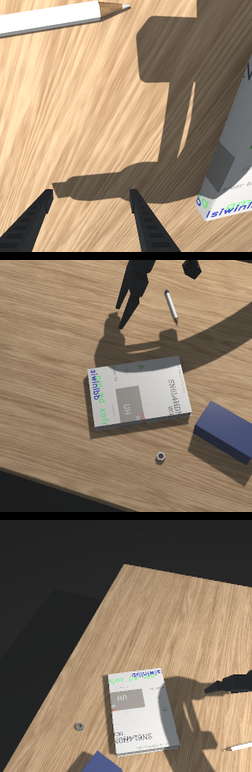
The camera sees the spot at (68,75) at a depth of 13.2 cm.
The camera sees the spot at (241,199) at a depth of 24.7 cm.
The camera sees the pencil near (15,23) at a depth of 10.0 cm.
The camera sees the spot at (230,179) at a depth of 21.5 cm.
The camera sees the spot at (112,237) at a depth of 26.7 cm.
